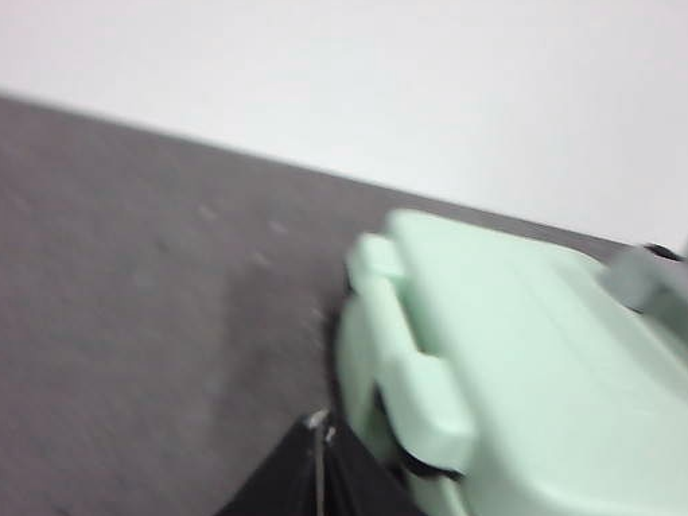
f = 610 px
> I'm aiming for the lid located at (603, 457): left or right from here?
right
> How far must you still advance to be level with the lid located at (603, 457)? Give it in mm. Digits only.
93
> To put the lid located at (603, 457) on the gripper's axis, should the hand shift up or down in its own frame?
down
